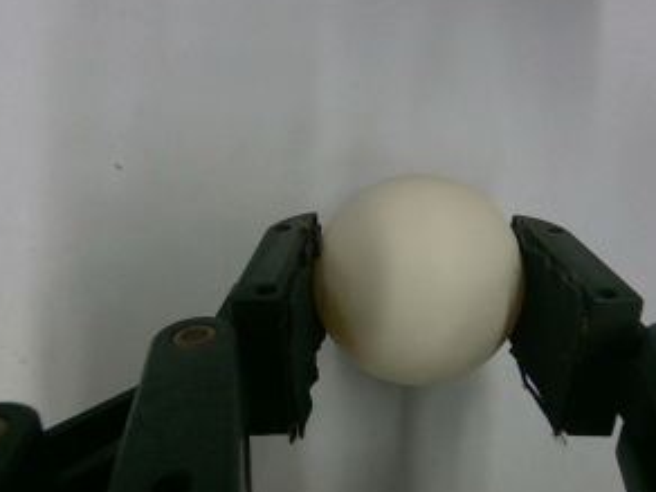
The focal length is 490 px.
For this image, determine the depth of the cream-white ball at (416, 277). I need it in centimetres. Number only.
7.1
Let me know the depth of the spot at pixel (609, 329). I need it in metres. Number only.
0.063
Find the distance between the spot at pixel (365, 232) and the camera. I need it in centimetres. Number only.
7.7
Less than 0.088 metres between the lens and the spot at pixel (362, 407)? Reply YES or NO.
NO
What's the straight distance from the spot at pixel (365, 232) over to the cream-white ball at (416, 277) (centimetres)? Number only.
1.1
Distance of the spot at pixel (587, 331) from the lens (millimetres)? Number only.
64
